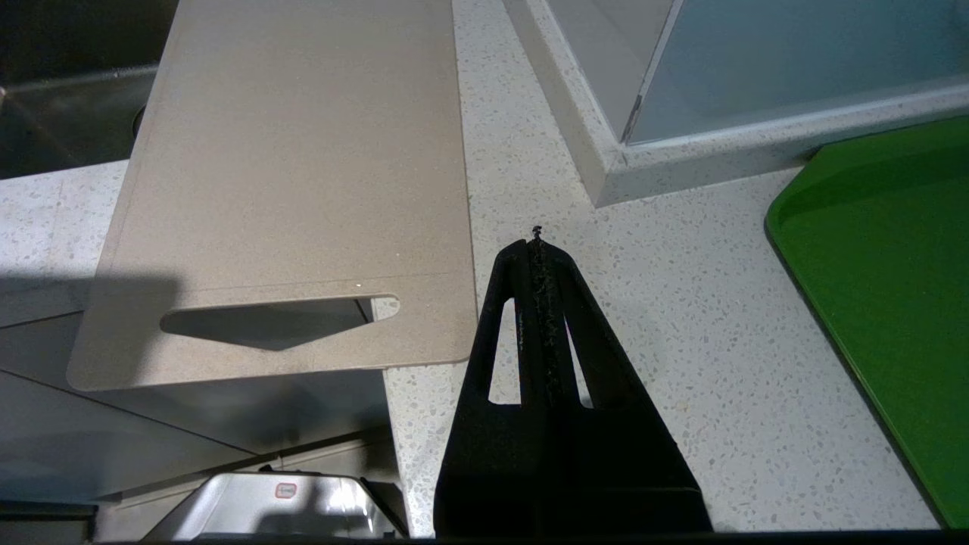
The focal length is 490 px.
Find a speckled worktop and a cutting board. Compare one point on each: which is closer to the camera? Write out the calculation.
Speckled worktop: pixel (680, 341), depth ≈ 31.6 cm
Cutting board: pixel (302, 166), depth ≈ 38.2 cm
Comparison: 31.6 < 38.2
Answer: speckled worktop
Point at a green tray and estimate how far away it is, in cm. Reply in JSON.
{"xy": [893, 288], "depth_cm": 33.0}
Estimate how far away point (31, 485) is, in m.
0.765
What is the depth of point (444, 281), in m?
0.337
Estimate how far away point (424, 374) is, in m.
0.308
